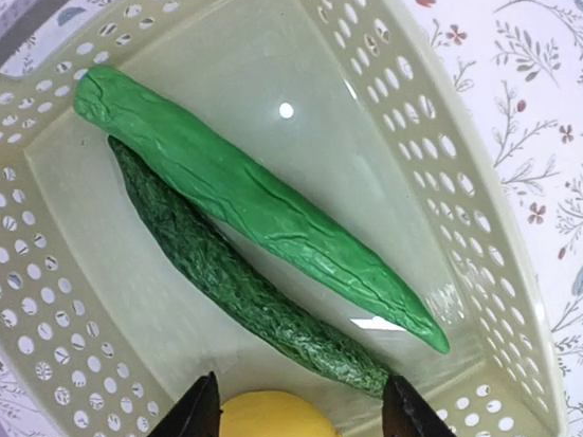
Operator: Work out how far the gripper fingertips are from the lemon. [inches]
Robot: 3.5
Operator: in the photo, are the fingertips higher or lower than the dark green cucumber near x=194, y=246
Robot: lower
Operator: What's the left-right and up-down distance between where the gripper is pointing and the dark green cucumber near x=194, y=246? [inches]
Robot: 2.0 left; 0.1 up
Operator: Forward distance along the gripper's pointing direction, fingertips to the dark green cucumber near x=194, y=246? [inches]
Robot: 3.0
